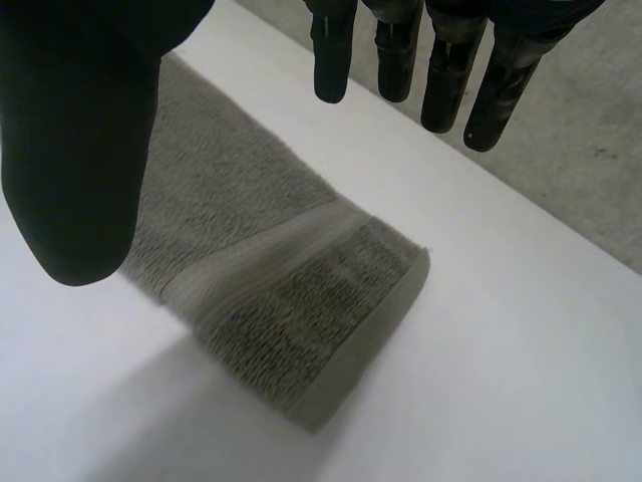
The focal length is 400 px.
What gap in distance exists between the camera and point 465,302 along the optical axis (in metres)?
0.32

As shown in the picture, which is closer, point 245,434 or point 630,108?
point 245,434

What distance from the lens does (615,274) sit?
52.9 cm

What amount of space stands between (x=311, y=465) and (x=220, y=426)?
0.04m

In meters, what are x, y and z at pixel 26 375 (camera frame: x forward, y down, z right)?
(0.160, 0.056, -0.119)

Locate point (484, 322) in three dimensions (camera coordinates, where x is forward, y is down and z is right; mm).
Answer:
(308, 66, 130)

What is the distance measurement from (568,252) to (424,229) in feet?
0.84

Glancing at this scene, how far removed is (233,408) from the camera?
7.28 inches

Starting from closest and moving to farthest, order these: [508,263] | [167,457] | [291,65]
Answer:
1. [167,457]
2. [508,263]
3. [291,65]

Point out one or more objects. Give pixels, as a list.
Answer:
- towel (290,311)

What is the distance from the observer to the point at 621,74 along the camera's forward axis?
0.50 metres

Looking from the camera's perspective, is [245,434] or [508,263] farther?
[508,263]

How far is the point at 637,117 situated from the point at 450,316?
43.5 centimetres

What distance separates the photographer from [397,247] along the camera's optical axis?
323mm

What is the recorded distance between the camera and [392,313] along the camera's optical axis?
10.67 inches

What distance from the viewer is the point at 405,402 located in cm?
22.4

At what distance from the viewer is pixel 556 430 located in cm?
25.6

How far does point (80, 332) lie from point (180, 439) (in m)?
0.07
